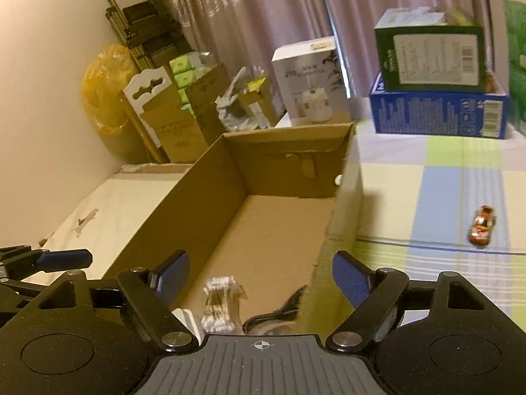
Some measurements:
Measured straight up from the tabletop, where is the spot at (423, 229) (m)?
Its height is 0.000 m.
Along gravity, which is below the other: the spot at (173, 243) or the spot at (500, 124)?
It's the spot at (500, 124).
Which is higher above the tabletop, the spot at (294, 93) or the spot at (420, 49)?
It's the spot at (420, 49).
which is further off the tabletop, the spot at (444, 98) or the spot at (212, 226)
The spot at (444, 98) is higher.
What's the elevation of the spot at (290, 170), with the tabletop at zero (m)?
Its height is 0.061 m.
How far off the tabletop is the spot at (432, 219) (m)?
It's 0.000 m up.
